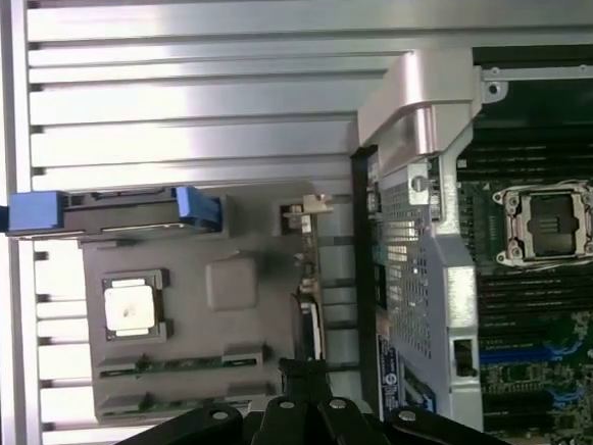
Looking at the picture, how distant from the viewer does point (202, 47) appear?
38.3 centimetres

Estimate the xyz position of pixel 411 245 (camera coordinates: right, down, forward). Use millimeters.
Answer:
(76, 15, 266)

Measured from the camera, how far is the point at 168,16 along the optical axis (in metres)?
0.38

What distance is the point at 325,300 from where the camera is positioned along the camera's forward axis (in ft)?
1.25

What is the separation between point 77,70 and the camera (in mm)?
375

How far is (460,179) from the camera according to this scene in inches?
14.66

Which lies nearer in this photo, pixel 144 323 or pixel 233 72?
pixel 144 323

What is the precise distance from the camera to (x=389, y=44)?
0.39 meters

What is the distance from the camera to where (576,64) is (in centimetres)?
22.7

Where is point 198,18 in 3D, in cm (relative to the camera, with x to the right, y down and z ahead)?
(-9.4, -19.6, 38.3)

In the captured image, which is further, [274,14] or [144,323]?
[274,14]

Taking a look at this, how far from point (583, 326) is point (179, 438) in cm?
41.3

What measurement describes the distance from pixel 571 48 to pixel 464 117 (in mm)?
71

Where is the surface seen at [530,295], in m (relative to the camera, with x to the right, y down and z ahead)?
(0.215, 0.067, 0.374)

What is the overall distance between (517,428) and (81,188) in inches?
18.23

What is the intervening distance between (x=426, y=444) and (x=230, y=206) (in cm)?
27.9

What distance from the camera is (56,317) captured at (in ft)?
1.20

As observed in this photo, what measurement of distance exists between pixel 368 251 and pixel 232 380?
171mm

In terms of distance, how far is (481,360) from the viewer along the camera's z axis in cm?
36.8

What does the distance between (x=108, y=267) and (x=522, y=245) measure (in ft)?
1.24
